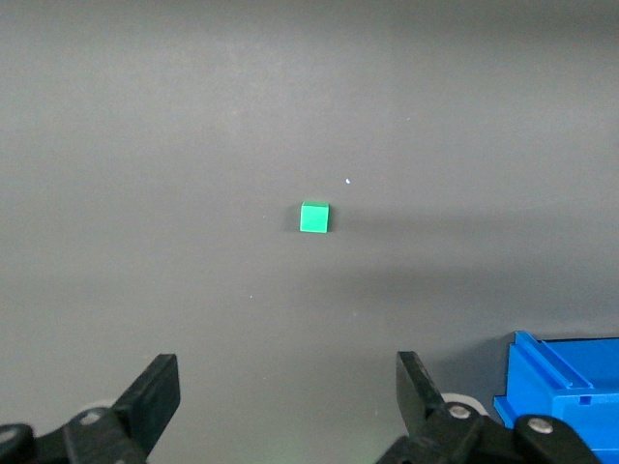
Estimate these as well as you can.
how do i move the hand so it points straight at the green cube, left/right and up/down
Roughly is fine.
right: 1 centimeter, up: 6 centimeters

